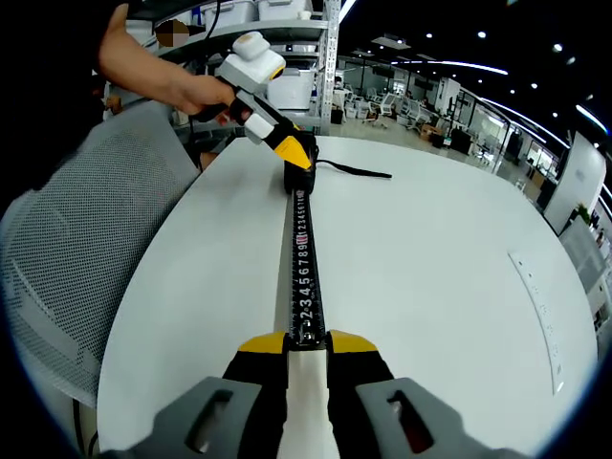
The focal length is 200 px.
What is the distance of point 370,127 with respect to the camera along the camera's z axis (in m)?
3.569

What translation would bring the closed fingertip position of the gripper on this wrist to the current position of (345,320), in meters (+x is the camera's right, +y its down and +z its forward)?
(0.028, 0.013, 0.042)

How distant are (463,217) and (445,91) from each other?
20.084ft

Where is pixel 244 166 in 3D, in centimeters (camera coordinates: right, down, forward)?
(-13.0, -14.0, 37.3)

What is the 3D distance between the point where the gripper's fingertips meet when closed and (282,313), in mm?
53

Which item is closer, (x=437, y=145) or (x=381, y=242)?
(x=381, y=242)

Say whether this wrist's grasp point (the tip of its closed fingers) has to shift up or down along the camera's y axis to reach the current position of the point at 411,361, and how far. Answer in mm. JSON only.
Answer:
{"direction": "down", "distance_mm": 48}

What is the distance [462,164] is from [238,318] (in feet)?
2.640

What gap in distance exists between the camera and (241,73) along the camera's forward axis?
0.171 m

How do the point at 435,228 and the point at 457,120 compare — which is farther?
the point at 457,120

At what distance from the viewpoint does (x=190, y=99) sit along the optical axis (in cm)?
18.7

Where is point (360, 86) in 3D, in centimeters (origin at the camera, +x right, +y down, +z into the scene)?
(138.6, -411.5, 430.2)

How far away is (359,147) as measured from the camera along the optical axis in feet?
1.602

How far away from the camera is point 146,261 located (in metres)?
0.196

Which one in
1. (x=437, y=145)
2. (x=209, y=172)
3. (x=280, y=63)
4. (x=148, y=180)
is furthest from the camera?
(x=437, y=145)

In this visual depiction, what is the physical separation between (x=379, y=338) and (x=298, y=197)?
18.9 cm

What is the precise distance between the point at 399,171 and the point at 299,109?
0.916m

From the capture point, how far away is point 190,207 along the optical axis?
27.5 cm

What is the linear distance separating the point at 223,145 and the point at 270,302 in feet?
4.960

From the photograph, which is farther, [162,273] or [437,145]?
[437,145]

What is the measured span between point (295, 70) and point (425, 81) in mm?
5666

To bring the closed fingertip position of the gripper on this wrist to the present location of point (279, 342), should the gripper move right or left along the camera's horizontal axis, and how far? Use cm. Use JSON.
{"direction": "left", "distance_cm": 1.8}

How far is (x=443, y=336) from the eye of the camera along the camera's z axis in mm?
151

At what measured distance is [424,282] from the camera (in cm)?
19.7

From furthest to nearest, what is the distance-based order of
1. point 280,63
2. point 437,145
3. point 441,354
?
point 437,145 > point 280,63 > point 441,354

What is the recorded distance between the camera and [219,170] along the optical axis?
14.31 inches

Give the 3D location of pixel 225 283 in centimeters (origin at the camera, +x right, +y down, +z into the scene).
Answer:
(-8.4, 4.7, 18.8)
